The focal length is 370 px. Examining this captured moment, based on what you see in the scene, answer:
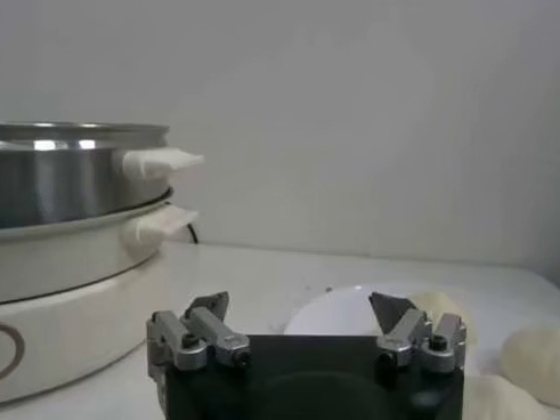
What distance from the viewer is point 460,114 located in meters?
0.562

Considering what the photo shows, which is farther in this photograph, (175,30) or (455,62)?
(175,30)

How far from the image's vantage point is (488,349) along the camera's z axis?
15.83 inches

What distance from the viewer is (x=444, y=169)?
0.587m

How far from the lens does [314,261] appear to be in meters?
0.634

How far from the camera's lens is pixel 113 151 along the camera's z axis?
29.9 centimetres

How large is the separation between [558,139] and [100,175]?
61.0 cm

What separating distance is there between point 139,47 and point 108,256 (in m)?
0.470

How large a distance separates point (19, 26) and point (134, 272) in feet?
1.999

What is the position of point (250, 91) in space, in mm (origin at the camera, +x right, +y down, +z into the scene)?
(-50, -200, 634)

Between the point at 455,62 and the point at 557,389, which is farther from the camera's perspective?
the point at 455,62

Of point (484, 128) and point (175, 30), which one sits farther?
point (175, 30)

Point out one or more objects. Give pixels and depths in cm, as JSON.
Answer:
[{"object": "steamer", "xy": [34, 188], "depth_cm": 25.6}, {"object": "plate", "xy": [331, 314], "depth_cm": 42.2}]

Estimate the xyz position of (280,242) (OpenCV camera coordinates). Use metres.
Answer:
(0.000, 0.059, 0.675)

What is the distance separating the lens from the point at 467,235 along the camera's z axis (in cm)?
60.5

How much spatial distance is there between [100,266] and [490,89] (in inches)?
22.18

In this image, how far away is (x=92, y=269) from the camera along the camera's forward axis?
0.302 meters

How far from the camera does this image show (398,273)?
0.602m
